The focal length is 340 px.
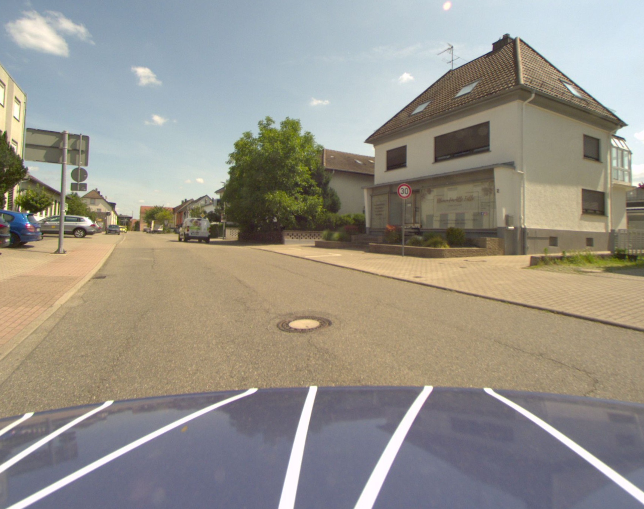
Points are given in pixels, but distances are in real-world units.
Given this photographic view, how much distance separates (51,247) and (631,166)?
31.7 m

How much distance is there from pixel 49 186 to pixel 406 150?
34.9 meters

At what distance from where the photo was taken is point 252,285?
27.6 ft

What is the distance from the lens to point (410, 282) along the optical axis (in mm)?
8926

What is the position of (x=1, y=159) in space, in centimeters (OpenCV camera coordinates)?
(-1377, -410, 1396)

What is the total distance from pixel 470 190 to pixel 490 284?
9.63 meters

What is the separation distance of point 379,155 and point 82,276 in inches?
744

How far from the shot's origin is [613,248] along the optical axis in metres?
12.9

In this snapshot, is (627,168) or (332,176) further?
(332,176)

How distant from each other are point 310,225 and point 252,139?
8.00m

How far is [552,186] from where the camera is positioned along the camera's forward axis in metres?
16.3

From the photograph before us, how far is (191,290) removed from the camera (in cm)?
812

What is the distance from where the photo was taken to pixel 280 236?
24.9 meters

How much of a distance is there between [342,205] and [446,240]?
633 inches

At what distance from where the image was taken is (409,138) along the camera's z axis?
20.6 m

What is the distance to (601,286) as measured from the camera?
768 centimetres

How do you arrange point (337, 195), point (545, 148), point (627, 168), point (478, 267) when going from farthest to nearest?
1. point (337, 195)
2. point (627, 168)
3. point (545, 148)
4. point (478, 267)

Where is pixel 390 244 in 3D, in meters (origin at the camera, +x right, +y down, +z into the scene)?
(3.19, -0.53, 15.97)

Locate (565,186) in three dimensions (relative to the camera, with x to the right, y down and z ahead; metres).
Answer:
(12.06, -3.40, 16.85)

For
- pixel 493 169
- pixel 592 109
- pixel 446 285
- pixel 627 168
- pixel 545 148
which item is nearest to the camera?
pixel 446 285

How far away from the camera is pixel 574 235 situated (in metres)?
17.4

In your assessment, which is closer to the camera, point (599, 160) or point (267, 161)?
point (599, 160)
